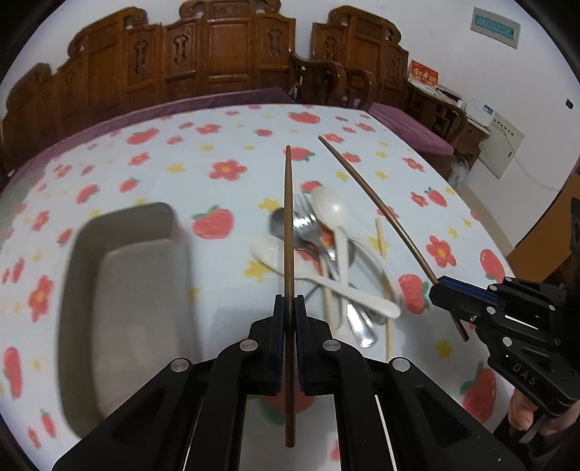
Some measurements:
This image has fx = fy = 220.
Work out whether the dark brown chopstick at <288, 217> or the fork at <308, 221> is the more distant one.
fork
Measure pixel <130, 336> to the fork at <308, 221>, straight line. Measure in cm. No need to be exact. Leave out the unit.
22
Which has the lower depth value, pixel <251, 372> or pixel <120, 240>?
pixel <251, 372>
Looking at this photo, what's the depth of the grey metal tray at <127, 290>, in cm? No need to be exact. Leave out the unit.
18
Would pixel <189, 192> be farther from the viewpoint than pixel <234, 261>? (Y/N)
Y
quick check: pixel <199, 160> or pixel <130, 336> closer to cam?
pixel <130, 336>
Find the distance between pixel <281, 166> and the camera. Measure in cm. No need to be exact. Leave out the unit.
33
